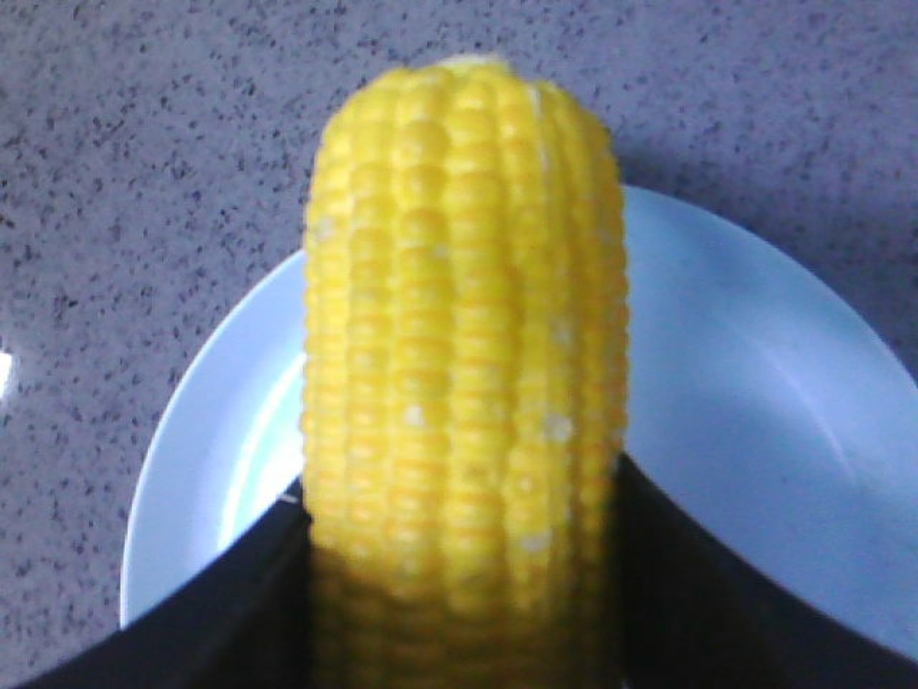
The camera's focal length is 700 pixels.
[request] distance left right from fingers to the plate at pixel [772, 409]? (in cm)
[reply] 6.9 cm to the right
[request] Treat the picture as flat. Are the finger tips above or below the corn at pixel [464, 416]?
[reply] below
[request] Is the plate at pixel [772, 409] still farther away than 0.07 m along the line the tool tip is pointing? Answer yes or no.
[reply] no
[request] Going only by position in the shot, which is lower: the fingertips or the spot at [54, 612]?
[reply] the spot at [54, 612]
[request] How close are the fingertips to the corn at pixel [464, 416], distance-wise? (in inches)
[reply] 1.4 in
